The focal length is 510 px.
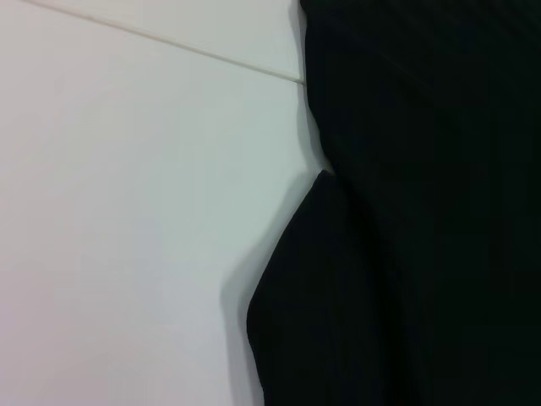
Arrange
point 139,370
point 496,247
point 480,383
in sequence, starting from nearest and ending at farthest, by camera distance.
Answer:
point 139,370
point 480,383
point 496,247

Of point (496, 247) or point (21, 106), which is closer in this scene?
point (21, 106)

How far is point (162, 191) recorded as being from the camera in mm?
243

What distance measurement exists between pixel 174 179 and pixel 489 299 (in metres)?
0.173

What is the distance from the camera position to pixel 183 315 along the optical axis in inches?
8.39

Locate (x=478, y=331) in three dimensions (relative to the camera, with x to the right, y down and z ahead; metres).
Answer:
(0.104, 0.062, 0.254)

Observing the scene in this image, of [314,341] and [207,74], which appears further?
[207,74]

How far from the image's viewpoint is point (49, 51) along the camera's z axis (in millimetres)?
267

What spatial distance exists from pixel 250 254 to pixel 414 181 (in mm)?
120

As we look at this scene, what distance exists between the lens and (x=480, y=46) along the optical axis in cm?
42.5

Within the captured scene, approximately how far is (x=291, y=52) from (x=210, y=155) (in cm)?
11.0

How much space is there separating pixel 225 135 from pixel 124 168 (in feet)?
0.195

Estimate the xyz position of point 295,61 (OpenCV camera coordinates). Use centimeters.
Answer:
(2.0, -9.3, 33.1)

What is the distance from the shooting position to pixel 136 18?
0.985 feet

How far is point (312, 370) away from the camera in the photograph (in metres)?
0.217

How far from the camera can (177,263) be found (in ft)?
0.739

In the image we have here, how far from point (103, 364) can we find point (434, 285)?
0.161 metres

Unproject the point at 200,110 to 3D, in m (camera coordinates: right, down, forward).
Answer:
(-0.035, -0.052, 0.280)

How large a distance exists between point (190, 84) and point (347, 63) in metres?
0.114

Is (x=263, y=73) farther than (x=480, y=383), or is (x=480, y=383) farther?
(x=263, y=73)

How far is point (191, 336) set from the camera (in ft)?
0.687

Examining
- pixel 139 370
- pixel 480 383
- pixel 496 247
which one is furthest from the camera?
pixel 496 247

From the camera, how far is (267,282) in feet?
0.764
